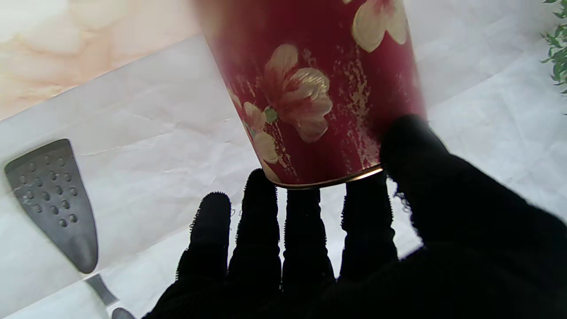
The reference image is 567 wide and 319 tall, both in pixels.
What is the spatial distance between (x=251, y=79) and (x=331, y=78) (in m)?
0.028

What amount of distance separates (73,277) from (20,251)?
0.064 m

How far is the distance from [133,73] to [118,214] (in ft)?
0.578

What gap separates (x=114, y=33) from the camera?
8.91 inches

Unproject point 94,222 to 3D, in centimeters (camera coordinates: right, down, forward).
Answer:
(-23.5, 8.0, 29.1)

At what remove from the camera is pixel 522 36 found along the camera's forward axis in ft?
1.492

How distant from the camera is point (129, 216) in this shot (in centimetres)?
30.0

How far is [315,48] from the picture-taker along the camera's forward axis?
78mm

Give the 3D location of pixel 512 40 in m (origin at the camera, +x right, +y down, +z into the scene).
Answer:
(0.424, -0.219, 0.450)

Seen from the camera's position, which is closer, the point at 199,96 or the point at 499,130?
the point at 199,96

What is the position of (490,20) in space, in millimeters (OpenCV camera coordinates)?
(378, -255, 446)

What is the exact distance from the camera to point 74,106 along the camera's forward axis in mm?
286

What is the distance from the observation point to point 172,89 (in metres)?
0.319

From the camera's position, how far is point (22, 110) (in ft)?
0.853

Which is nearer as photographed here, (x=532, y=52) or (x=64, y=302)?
(x=64, y=302)

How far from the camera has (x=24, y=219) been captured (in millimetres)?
274

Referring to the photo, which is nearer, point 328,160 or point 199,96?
point 328,160

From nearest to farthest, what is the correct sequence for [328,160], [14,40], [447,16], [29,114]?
[328,160] → [14,40] → [29,114] → [447,16]

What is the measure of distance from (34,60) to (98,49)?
0.050 m

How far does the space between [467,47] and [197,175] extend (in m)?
0.504

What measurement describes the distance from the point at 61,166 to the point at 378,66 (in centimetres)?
36.6

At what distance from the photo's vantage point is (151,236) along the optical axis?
302mm

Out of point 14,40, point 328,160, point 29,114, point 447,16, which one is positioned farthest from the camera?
point 447,16
